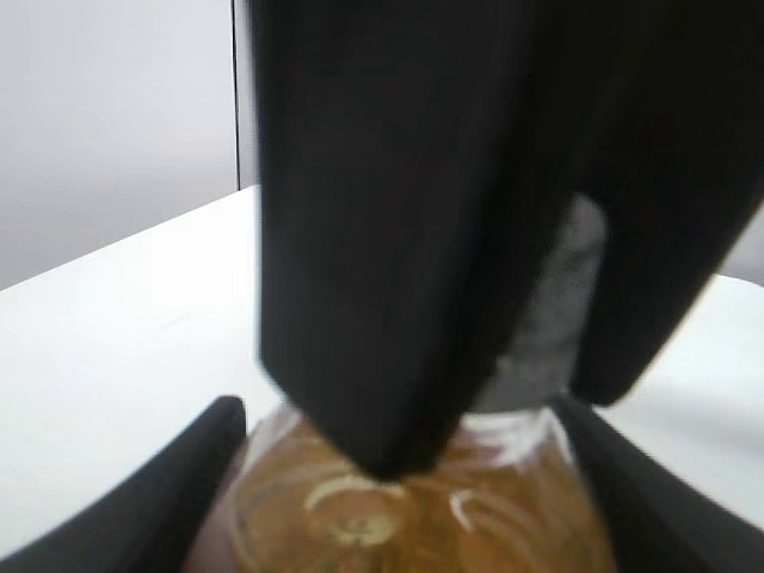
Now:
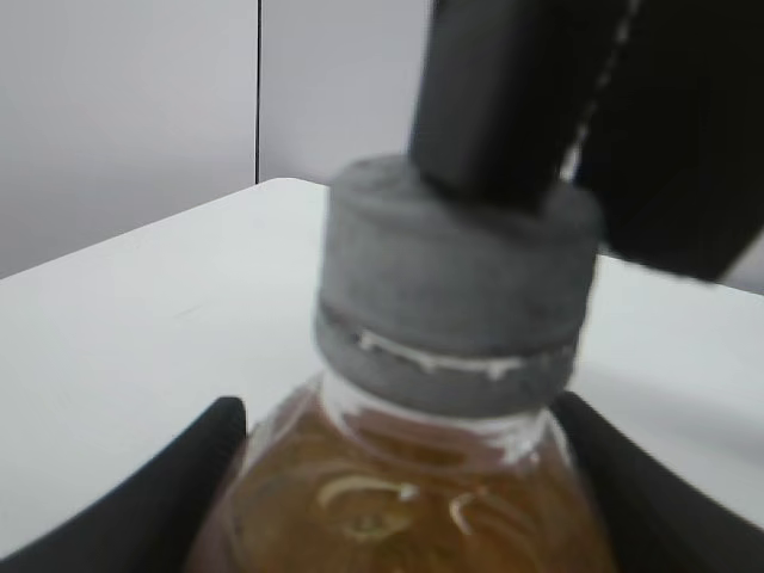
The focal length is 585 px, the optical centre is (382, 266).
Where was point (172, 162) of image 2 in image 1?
[155, 171]
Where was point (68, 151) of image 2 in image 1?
[49, 162]
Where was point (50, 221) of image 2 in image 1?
[33, 234]
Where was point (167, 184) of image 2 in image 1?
[151, 193]
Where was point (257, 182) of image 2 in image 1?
[238, 189]
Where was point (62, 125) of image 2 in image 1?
[42, 137]
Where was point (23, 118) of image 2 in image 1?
[2, 132]
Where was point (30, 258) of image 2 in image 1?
[14, 272]
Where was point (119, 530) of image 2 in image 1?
on the gripper
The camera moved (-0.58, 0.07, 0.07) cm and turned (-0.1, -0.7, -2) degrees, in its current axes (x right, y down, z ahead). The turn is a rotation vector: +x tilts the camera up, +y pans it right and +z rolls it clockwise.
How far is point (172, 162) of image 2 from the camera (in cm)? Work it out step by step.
Match in image 1: (155, 171)
Lens distortion: small
Corrected for the turn = (155, 171) rotated by (0.1, 0.7, 2) degrees = (167, 163)
Shift in x = 167 - 172 = -5 px, too small to triangulate
Depth by eye: about 67.6 cm
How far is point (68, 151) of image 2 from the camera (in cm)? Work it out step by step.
Match in image 1: (49, 162)
Lens distortion: small
Corrected for the turn = (49, 162) rotated by (0.1, 0.7, 2) degrees = (62, 150)
Shift in x = 62 - 68 = -6 px, too small to triangulate
Depth by eye: about 56.4 cm
